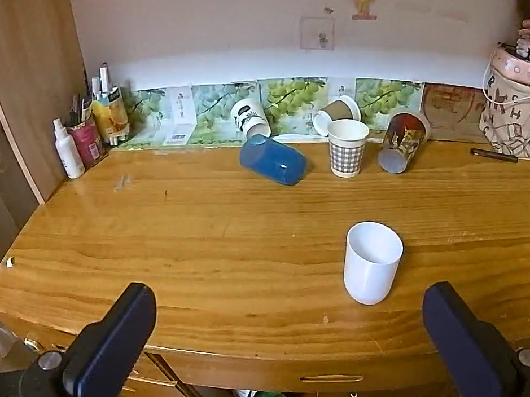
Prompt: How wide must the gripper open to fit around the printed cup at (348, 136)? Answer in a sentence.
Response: The width across the printed cup at (348, 136) works out to 0.057 m.

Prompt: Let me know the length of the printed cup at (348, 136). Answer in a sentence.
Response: Taking its longest dimension, the printed cup at (348, 136) measures about 0.100 m.

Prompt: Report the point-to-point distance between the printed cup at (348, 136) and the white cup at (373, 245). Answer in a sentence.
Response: The printed cup at (348, 136) and the white cup at (373, 245) sit about 0.241 m from each other.

